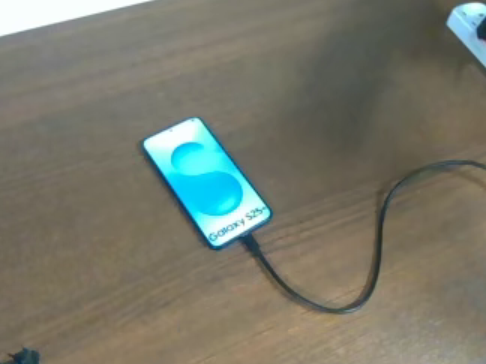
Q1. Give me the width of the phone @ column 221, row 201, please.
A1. Roughly 73 millimeters

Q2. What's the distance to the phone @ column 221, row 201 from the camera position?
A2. Roughly 517 millimeters

